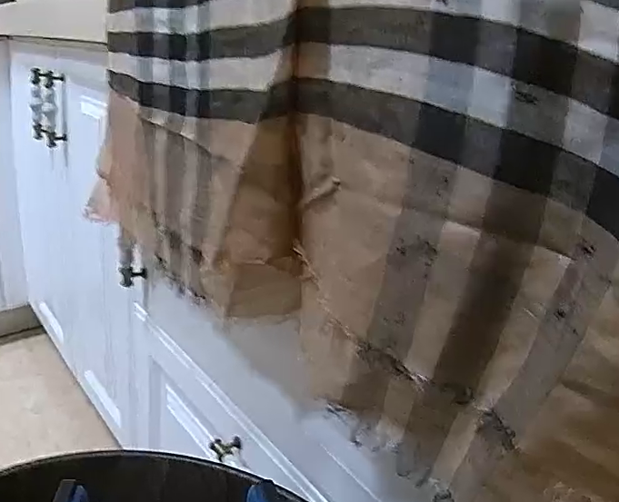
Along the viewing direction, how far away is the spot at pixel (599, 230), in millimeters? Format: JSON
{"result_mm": 199}
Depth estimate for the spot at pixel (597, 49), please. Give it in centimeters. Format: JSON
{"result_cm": 18.1}
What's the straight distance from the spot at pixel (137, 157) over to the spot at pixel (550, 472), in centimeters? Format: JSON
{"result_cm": 39.1}
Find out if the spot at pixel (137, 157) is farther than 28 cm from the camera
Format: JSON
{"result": true}
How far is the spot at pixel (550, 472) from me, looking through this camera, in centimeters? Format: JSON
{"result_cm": 21.7}
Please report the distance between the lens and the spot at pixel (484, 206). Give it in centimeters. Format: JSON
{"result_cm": 22.4}
